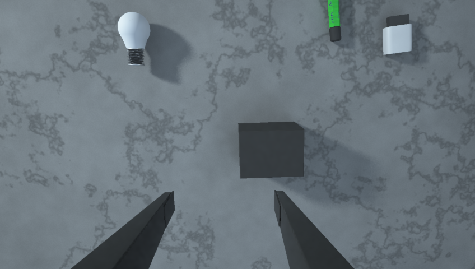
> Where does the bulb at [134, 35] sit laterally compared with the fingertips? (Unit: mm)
Around 74 mm left.
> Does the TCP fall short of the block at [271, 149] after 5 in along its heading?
Nope.
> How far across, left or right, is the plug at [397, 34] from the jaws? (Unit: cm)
Should be 14.1 cm right.
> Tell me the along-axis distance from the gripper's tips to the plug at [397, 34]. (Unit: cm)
8.8 cm forward.
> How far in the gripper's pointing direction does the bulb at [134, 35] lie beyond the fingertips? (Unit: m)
It's 0.075 m.
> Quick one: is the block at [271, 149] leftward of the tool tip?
Nope.
